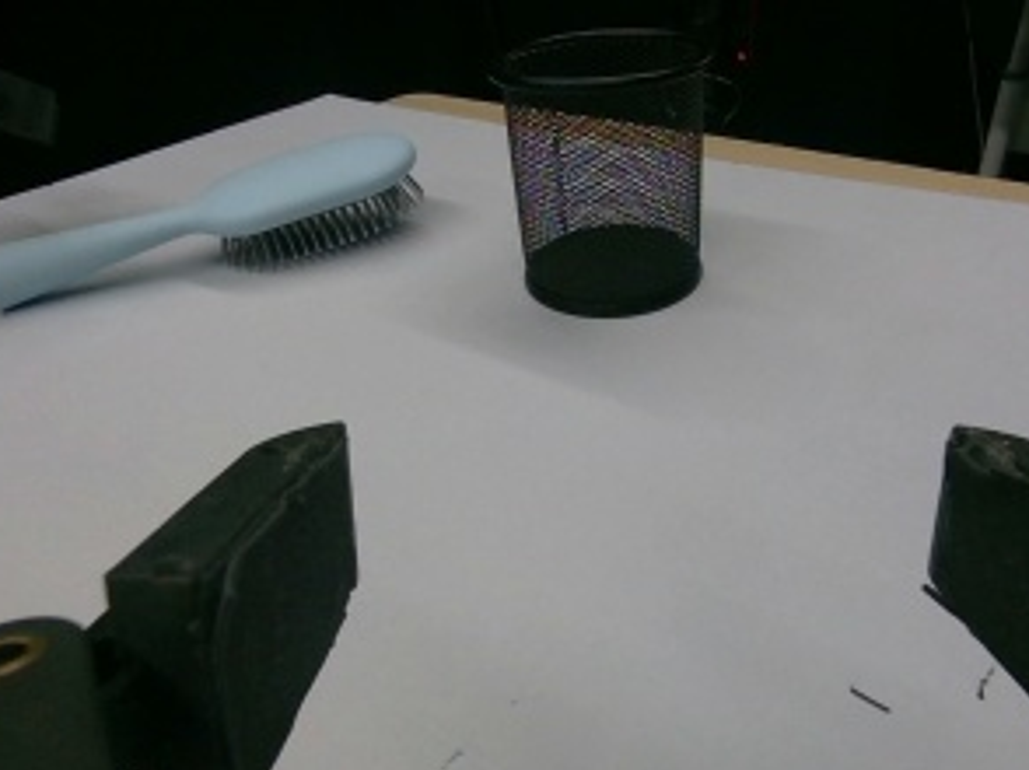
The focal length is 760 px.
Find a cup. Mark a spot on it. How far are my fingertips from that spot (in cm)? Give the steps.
Where the fingertips would meet: pixel (636, 463), depth ≈ 11.2 cm
Cup: pixel (607, 166), depth ≈ 29.1 cm
Ahead = object depth - fingertip depth = 29.1 - 11.2 = 17.9 cm
Right of the fingertips ≈ 0.3 cm
Down from the fingertips ≈ -10.3 cm
Distance = √(ahead² + right² + down²) = √(17.9² + 0.3² + (-10.3)²) = 20.7 cm
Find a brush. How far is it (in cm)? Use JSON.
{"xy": [211, 218], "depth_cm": 37.6}
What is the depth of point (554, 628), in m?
0.20
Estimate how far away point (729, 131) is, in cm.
204.8
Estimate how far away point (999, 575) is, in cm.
8.3
